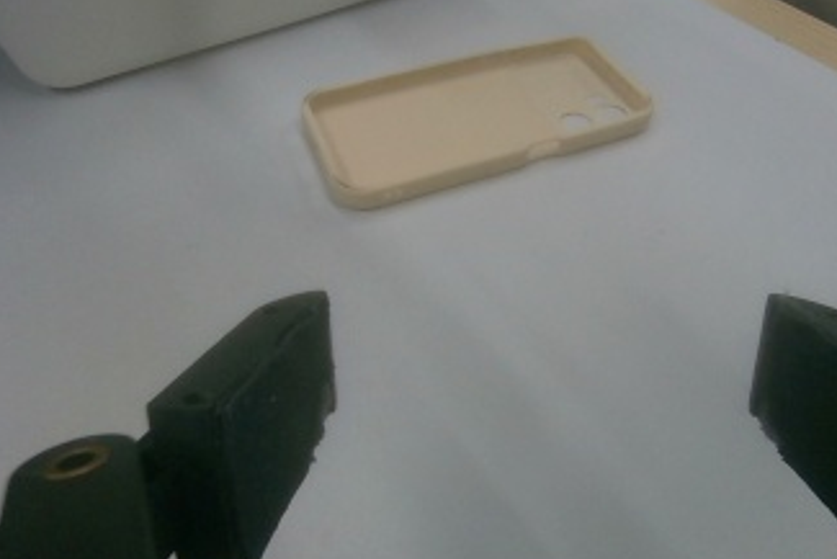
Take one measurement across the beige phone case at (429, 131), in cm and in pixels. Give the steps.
True size: about 17.0 cm
Edges: (317, 156), (634, 86)
Apparent size = sqrt((634 - 317)^2 + (156 - 86)^2) = 325 px
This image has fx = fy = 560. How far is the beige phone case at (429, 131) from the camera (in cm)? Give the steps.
Depth = focal length * true size / apparent size = 560 * 17.0 / 325 = 29.3 cm
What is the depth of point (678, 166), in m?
0.275
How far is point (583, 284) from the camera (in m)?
0.228
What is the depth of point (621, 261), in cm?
23.7
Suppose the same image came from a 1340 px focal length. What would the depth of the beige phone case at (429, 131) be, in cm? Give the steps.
Depth = focal length * true size / apparent size = 1340 * 17.0 / 325 = 70.1 cm
